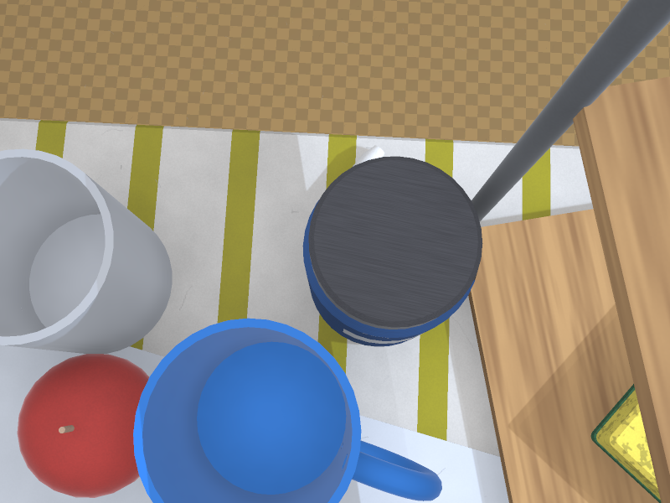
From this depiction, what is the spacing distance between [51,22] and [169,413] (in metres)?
1.295

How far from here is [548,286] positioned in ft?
1.143

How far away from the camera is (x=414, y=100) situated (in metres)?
1.360

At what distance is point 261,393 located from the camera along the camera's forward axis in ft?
1.127

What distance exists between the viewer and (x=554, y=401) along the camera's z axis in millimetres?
339

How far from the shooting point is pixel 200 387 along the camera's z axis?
1.099 feet

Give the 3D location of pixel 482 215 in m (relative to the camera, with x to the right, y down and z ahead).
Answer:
(0.061, -0.015, 0.301)

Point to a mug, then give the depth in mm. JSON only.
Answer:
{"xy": [260, 423], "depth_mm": 341}

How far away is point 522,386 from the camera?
34.0 centimetres

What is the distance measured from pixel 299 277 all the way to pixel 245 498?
0.104 metres

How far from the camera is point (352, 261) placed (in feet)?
0.842

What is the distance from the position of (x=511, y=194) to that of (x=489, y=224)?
0.019 metres

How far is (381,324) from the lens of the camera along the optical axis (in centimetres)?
25.4

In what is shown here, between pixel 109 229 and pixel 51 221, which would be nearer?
pixel 109 229

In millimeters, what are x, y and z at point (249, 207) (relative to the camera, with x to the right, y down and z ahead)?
(-42, -22, 364)

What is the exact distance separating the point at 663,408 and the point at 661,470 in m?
0.015

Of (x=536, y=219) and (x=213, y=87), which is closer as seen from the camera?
(x=536, y=219)

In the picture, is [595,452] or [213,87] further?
[213,87]
